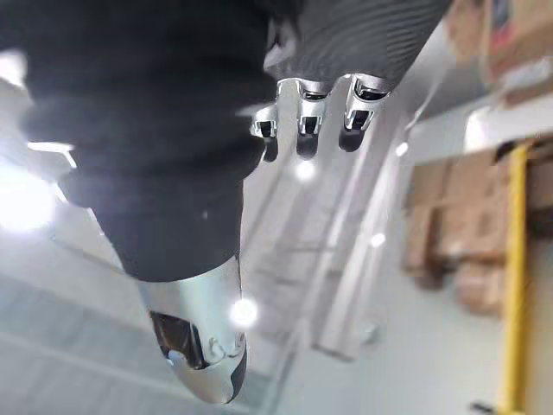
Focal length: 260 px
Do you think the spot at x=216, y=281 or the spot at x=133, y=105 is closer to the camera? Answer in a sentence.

The spot at x=133, y=105 is nearer.

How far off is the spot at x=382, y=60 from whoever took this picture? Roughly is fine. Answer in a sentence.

The camera is 8 cm from the spot at x=382, y=60.

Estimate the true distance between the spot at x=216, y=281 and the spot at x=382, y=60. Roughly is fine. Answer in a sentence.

It's about 8 cm.

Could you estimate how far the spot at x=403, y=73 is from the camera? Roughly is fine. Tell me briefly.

Roughly 9 cm from the viewpoint.

